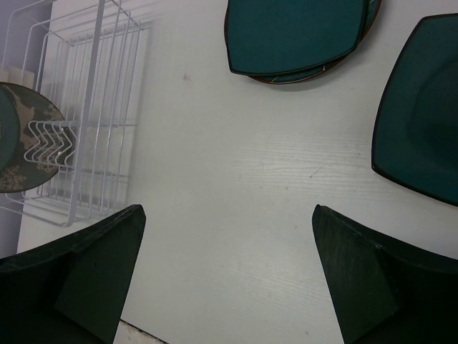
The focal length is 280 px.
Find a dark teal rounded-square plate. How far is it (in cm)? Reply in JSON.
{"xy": [416, 130], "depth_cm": 28.1}
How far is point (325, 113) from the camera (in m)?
0.359
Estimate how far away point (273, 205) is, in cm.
38.2
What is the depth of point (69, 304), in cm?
8.1
